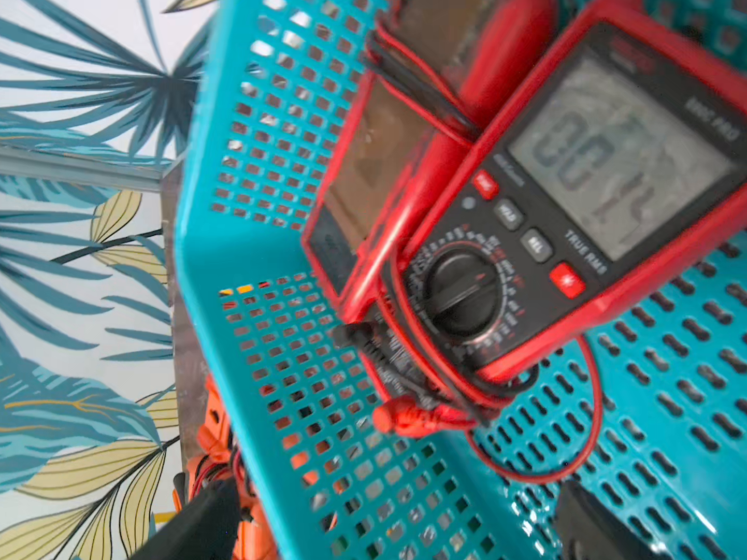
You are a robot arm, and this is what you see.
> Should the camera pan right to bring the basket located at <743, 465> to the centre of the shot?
yes
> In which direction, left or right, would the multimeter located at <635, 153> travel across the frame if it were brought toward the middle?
left
